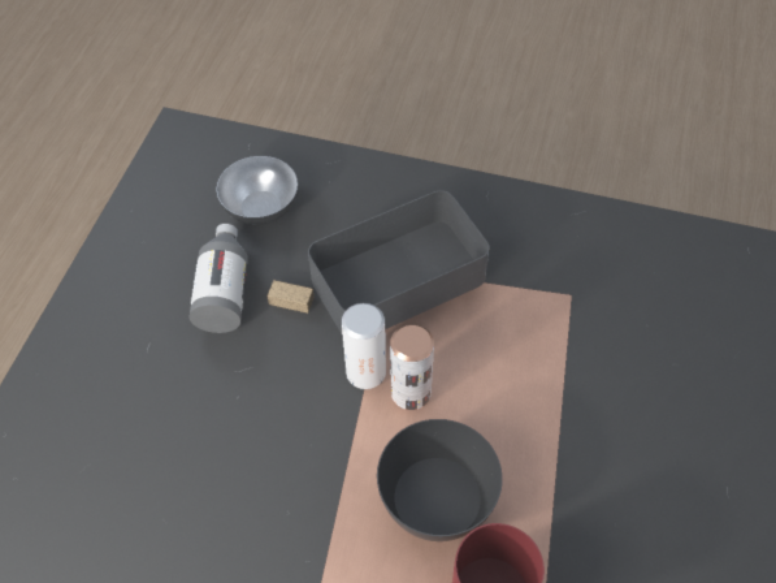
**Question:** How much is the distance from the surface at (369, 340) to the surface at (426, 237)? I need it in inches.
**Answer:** 11.6 inches

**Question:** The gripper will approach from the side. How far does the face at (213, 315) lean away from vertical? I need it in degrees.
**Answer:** 0 deg

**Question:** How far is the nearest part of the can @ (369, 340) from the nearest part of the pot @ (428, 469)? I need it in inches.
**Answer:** 4.0 inches

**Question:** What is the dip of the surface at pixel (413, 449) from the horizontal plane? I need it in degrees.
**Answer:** 70 deg

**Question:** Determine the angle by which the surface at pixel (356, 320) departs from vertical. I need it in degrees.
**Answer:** 90 deg

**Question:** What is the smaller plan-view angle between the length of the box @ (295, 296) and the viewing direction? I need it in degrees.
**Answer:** 74 deg

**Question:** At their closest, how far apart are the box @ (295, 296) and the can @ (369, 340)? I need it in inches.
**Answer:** 4.0 inches

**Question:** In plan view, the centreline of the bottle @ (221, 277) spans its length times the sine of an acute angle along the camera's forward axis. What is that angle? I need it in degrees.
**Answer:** 89 deg

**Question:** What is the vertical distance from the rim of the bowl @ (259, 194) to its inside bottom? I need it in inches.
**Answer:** 1.8 inches

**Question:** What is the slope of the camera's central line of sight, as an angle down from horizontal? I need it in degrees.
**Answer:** 55 deg

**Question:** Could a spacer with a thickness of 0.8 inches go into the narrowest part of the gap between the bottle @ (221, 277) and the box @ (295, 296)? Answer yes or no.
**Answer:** yes

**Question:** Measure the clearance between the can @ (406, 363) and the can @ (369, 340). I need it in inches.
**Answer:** 0.6 inches

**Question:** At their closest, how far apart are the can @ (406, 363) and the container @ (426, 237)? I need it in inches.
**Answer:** 3.1 inches

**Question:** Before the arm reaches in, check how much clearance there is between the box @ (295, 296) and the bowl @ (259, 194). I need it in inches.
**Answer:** 3.8 inches

